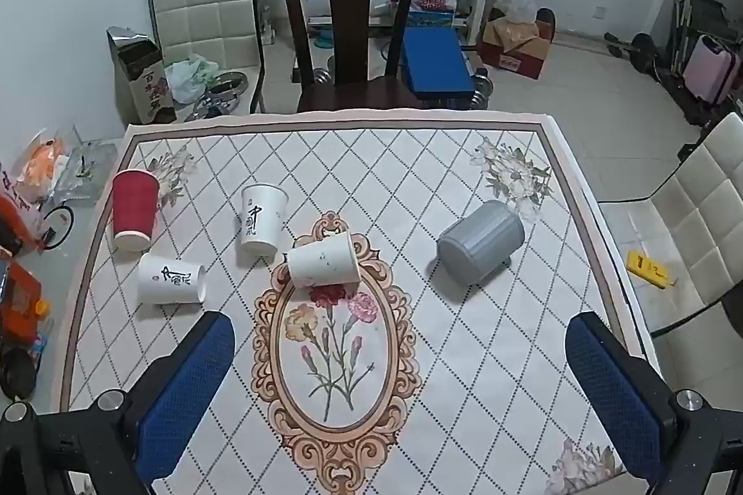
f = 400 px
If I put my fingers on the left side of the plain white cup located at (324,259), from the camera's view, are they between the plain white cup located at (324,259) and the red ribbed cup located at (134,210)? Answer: yes
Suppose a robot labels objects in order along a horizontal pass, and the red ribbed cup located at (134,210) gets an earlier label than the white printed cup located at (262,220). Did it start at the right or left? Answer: left
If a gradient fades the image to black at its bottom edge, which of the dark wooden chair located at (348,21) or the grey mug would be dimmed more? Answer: the grey mug
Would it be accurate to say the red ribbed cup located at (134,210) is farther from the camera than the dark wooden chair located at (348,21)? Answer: no
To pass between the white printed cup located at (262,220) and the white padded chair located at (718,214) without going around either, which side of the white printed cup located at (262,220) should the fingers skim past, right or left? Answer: right
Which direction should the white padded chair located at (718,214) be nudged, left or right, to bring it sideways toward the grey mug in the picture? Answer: left
